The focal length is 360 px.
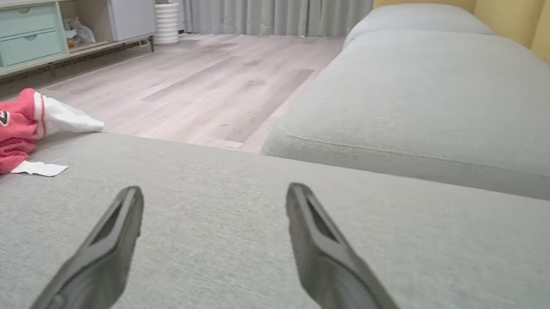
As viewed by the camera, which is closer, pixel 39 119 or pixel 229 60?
pixel 39 119

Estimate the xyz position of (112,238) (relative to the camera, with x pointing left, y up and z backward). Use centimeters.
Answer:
(4.0, -2.1, -8.2)

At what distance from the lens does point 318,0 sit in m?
3.534

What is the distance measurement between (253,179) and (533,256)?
22.8cm

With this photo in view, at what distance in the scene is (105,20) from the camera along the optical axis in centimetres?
249.8

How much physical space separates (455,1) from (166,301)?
274.8cm

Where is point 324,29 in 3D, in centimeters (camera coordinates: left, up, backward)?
(-46.2, 121.3, -361.3)

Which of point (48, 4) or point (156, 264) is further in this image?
point (48, 4)

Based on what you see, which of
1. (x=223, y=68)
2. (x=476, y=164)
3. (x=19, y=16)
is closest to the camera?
(x=476, y=164)

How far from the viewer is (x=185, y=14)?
391.7cm

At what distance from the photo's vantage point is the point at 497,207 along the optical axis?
348 mm

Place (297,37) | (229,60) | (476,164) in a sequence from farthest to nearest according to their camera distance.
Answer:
(297,37) → (229,60) → (476,164)

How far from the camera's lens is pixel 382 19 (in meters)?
1.831

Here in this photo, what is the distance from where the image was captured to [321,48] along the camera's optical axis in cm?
305.6

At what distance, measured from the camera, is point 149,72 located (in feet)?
7.779

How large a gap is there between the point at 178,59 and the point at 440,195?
8.820 ft

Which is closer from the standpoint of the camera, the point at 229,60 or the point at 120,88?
the point at 120,88

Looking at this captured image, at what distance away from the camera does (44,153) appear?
1.360ft

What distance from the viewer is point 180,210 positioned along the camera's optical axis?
0.990 ft

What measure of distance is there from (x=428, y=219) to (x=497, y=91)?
1.621 ft

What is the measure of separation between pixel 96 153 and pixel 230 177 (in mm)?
184

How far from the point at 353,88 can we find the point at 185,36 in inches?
137.47

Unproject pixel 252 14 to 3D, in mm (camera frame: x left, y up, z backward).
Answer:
(238, 1452, -3730)
